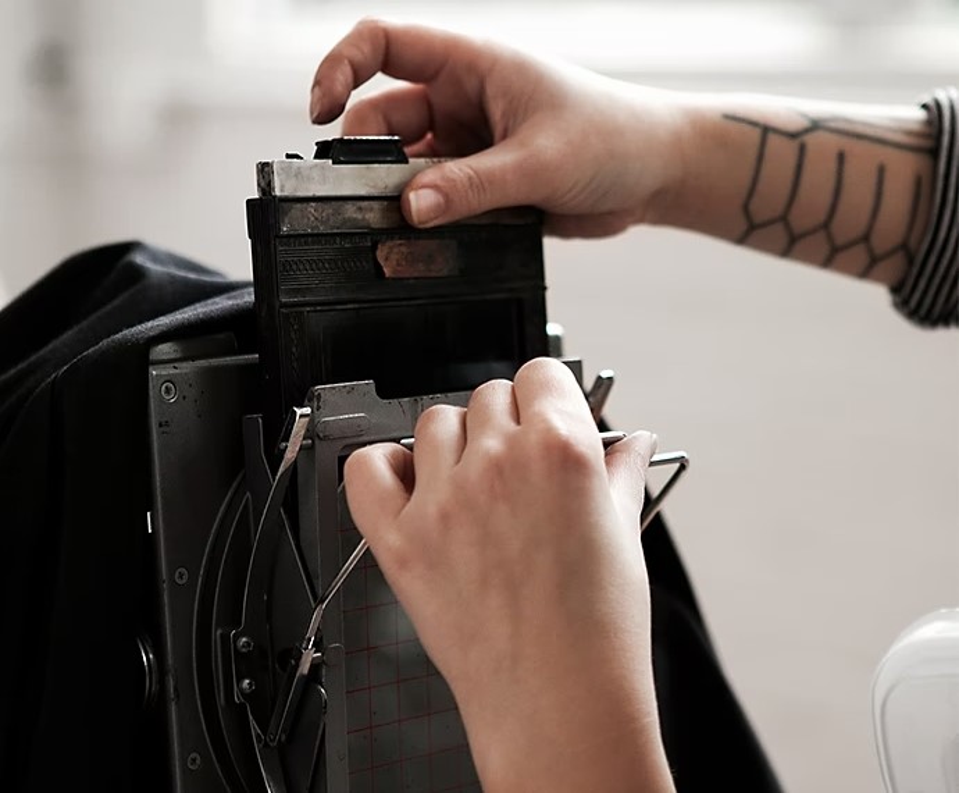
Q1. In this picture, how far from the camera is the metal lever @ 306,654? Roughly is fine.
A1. ~32 inches

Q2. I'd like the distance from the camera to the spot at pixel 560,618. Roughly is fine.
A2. ~29 inches

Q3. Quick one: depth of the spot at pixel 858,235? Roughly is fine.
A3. ~45 inches

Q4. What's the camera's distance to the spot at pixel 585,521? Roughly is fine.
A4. ~29 inches

